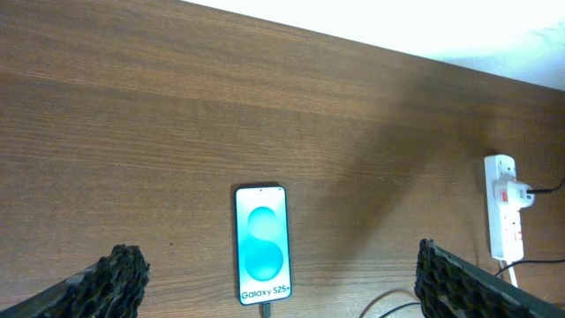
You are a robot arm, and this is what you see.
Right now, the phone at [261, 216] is 31.8 cm from the gripper tips.
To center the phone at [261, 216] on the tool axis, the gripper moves 3.0 cm to the left and 18.0 cm down.
